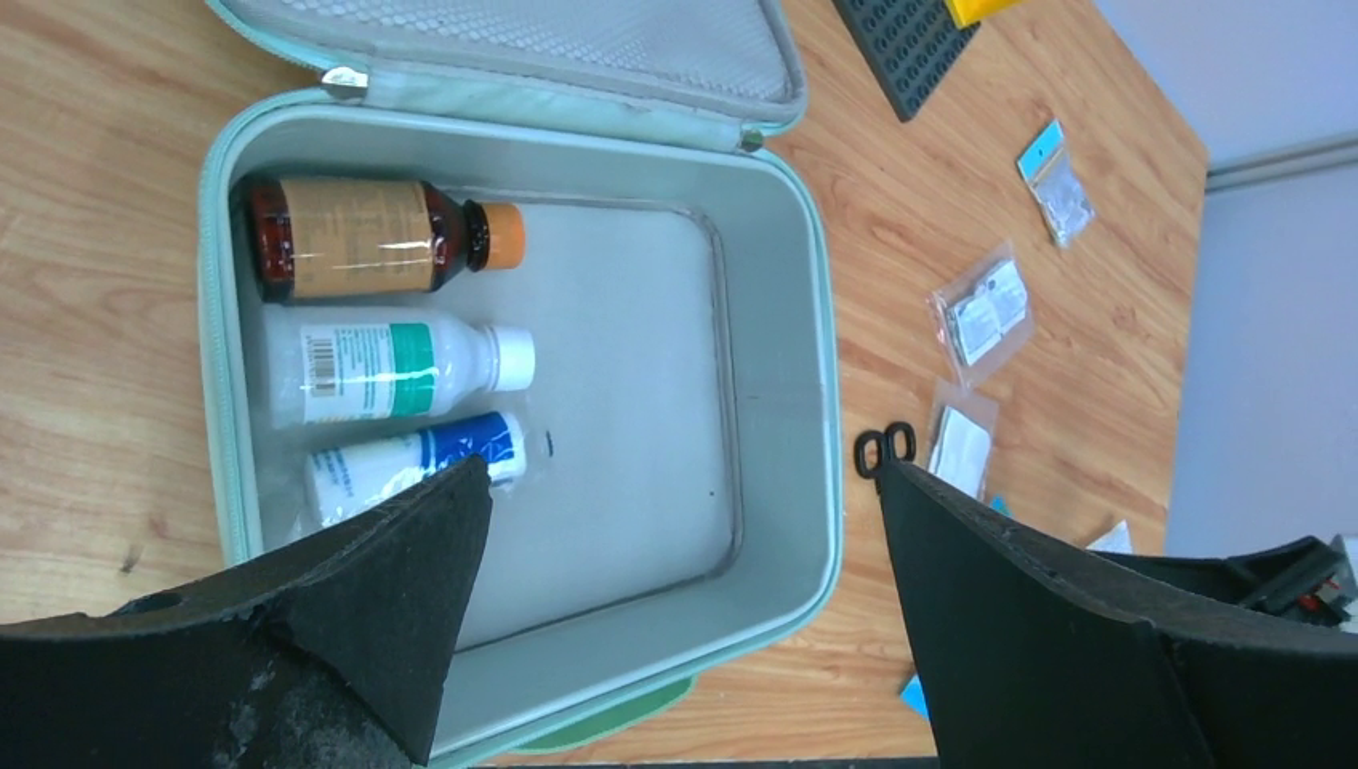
<question>How much jaw opening does the white bottle at <365, 361> require?</question>
<answer>4.1 cm</answer>
<question>The white bottle at <365, 361> — how long is it?</question>
<answer>9.7 cm</answer>
<question>How far are the scissors at <875, 439> and the green label at <412, 340> from each other?</question>
<answer>32.7 cm</answer>
